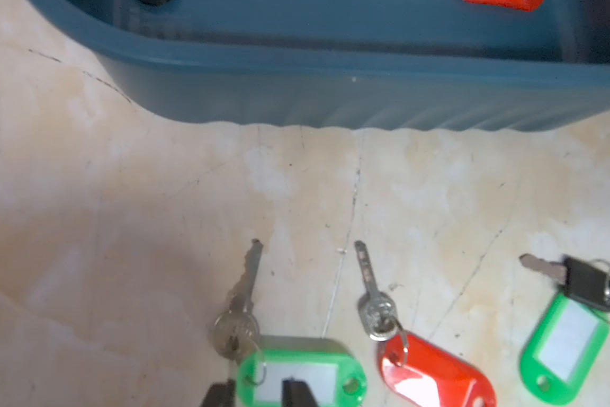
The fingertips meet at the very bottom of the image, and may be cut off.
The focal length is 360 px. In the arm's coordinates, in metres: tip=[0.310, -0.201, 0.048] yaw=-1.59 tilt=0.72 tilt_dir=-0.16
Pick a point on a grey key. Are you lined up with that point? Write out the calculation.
Grey key: pixel (378, 312)
Where the gripper would land, going straight down: (242, 369)
Gap right in the picture ≈ 0.055 m
Gap up in the picture ≈ 0.018 m
Picture right, in the arm's axes = (cos(yaw), sin(yaw)) = (cos(-1.59), sin(-1.59)) = (-0.019, -1.000)
Picture up, in the arm's axes = (-sin(yaw), cos(yaw)) = (1.000, -0.019)
Move = gap right · picture right + gap up · picture up = 0.055 · (-0.019, -1.000) + 0.018 · (1.000, -0.019) = (0.017, -0.055) m
Target = tip + move = (0.310, -0.201) + (0.017, -0.055) = (0.327, -0.256) m
Distance to move = √(0.017² + (-0.055)²) = 0.058 m
Lined up (within 0.02 m)? 0.058 ≥ 0.02, so no
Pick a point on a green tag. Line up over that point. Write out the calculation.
Green tag: pixel (565, 343)
Where the gripper would land, going straight down: (242, 369)
Gap right in the picture ≈ 0.134 m
Gap up in the picture ≈ 0.006 m
Picture right, in the arm's axes = (cos(yaw), sin(yaw)) = (cos(-1.59), sin(-1.59)) = (-0.019, -1.000)
Picture up, in the arm's axes = (-sin(yaw), cos(yaw)) = (1.000, -0.019)
Move = gap right · picture right + gap up · picture up = 0.134 · (-0.019, -1.000) + 0.006 · (1.000, -0.019) = (0.003, -0.134) m
Target = tip + move = (0.310, -0.201) + (0.003, -0.134) = (0.313, -0.335) m
Distance to move = √(0.003² + (-0.134)²) = 0.134 m
Lined up before the move (within 0.02 m)? 0.134 ≥ 0.02, so no
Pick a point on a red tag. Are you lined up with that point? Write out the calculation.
Red tag: pixel (438, 382)
Where the gripper would land, going straight down: (242, 369)
Gap right in the picture ≈ 0.076 m
Gap up in the picture ≈ -0.007 m
Picture right, in the arm's axes = (cos(yaw), sin(yaw)) = (cos(-1.59), sin(-1.59)) = (-0.019, -1.000)
Picture up, in the arm's axes = (-sin(yaw), cos(yaw)) = (1.000, -0.019)
Move = gap right · picture right + gap up · picture up = 0.076 · (-0.019, -1.000) + (-0.007) · (1.000, -0.019) = (-0.008, -0.076) m
Target = tip + move = (0.310, -0.201) + (-0.008, -0.076) = (0.302, -0.277) m
Distance to move = √((-0.008)² + (-0.076)²) = 0.076 m
Lined up (within 0.02 m)? 0.076 ≥ 0.02, so no
